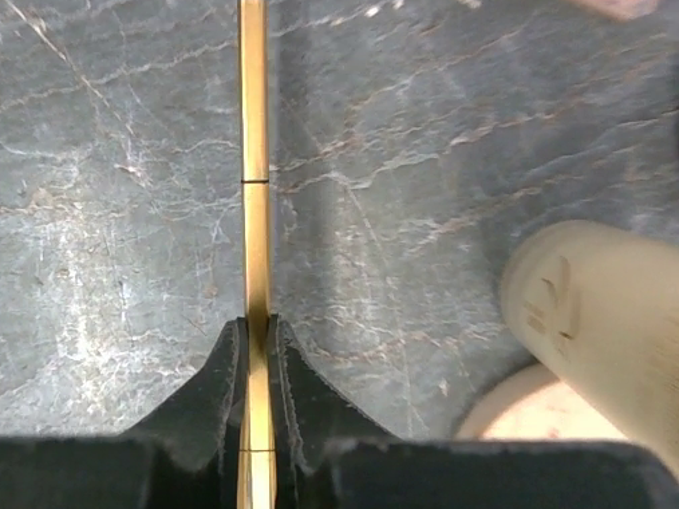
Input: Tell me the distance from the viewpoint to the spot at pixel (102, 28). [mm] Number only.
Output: 149
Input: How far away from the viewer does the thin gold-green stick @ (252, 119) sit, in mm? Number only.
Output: 138
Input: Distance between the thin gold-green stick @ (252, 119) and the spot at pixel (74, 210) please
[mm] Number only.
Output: 62
